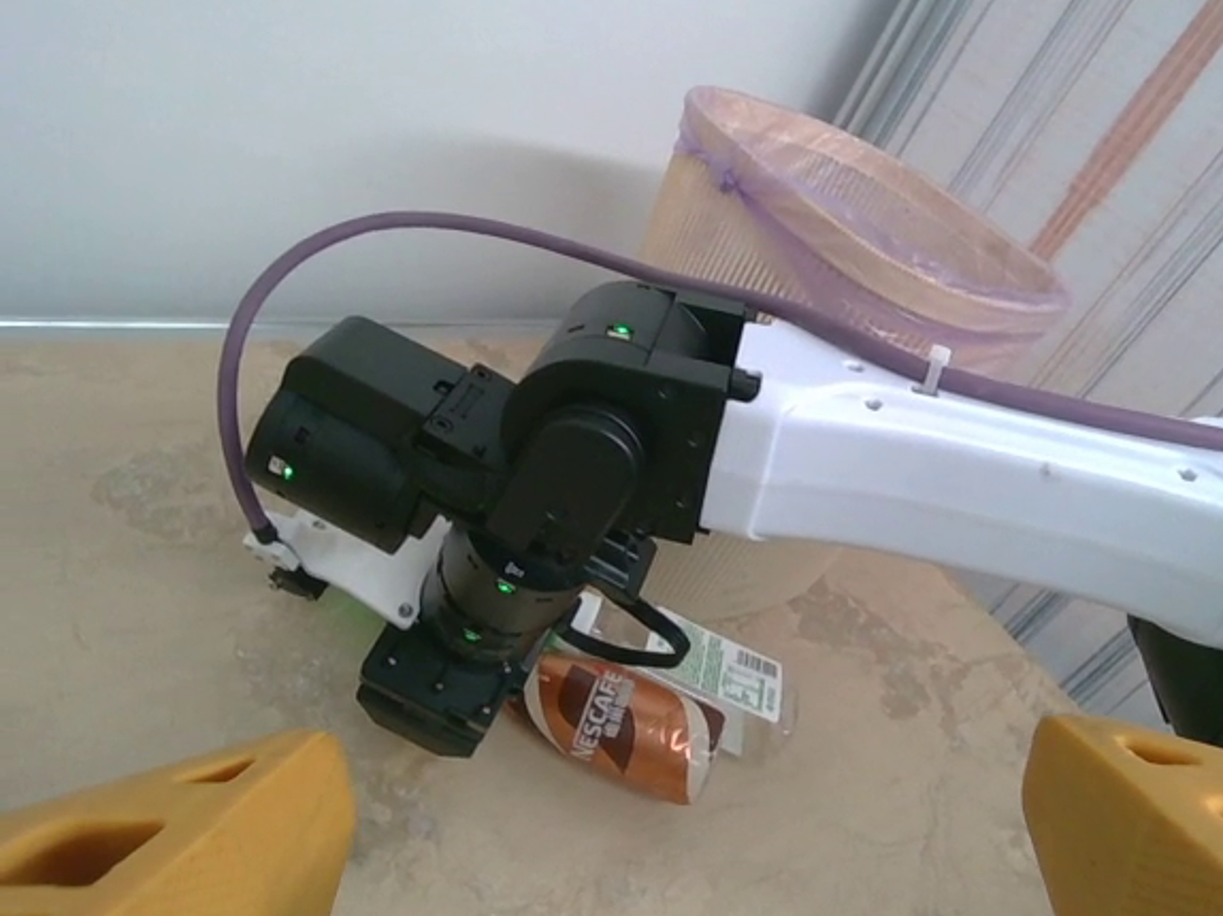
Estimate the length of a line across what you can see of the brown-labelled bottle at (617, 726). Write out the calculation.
True size ≈ 5.7 cm
Edges: (596, 772), (643, 674)
Size in the image = √((643 − 596)² + (772 − 674)²) = 109 px
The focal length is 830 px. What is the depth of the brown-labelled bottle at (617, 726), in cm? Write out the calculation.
Distance from the camera = focal length × true size / size in the image = 830 × 5.7 / 109 = 43.4 cm
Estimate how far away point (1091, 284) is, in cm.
76.1
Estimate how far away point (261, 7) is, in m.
0.575
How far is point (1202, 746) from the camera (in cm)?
8.1
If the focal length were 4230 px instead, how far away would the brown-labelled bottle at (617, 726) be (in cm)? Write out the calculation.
Distance from the camera = focal length × true size / size in the image = 4230 × 5.7 / 109 = 221.2 cm
